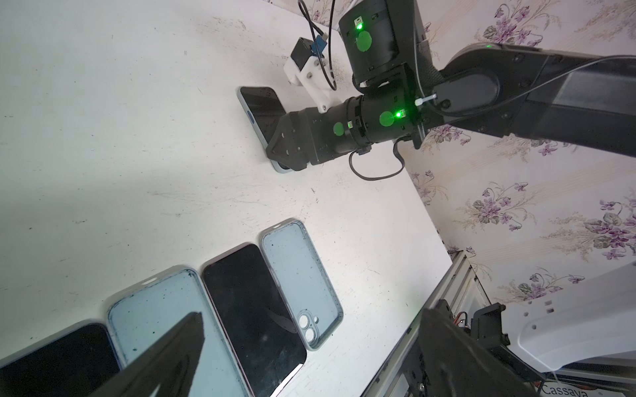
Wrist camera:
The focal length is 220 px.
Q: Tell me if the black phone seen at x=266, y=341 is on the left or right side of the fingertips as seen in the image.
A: left
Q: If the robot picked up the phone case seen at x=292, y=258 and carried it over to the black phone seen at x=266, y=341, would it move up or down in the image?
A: down
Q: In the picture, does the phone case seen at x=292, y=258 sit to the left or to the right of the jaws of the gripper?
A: left
